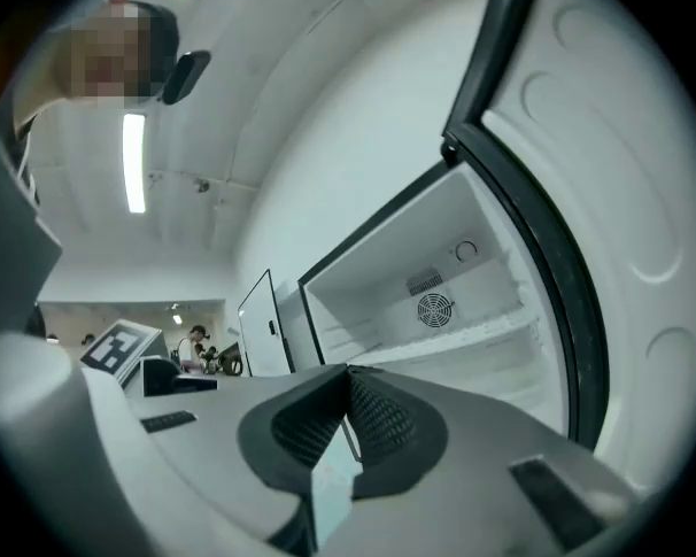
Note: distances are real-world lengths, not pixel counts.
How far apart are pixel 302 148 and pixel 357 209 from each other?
0.979 meters

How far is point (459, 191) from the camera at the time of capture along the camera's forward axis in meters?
0.184

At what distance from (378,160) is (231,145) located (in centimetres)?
162.7

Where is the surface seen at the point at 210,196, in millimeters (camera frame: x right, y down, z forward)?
(-1733, -1032, 1731)

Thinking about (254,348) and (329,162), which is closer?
(329,162)

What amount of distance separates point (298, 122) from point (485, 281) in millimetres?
2033

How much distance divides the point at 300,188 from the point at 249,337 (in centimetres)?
150.6

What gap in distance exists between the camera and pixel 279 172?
1.543 m

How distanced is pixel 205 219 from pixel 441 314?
293.9 cm

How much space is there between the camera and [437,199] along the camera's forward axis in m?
0.197

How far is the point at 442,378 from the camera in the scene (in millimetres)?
345

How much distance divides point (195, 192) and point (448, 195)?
2592mm

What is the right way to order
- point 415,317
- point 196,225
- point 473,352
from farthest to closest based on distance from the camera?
point 196,225 > point 415,317 > point 473,352

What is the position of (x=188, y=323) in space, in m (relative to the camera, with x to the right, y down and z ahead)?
(-2.896, 0.821, 2.450)

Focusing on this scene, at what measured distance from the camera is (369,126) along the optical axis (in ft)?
2.629

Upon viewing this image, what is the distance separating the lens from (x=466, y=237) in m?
0.310

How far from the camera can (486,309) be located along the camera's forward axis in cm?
28.8

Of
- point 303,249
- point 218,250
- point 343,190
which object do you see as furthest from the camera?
point 218,250

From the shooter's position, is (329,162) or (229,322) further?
(229,322)

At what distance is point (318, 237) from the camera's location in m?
1.063

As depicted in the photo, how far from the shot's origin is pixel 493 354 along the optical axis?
0.901ft

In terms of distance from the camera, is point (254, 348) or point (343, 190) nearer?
point (343, 190)

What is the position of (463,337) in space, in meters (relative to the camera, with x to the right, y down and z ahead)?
(0.163, 0.083, 0.213)
